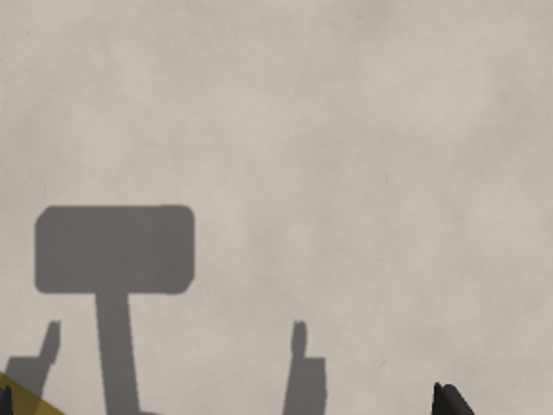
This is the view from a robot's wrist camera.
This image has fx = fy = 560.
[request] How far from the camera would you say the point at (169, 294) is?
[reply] That's 26.7cm.
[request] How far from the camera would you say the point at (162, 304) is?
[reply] That's 26.7cm.
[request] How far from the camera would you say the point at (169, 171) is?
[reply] That's 26.7cm.
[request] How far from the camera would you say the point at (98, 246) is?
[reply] That's 26.3cm.
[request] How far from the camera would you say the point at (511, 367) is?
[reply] That's 28.4cm.
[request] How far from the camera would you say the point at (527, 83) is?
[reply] That's 28.5cm.
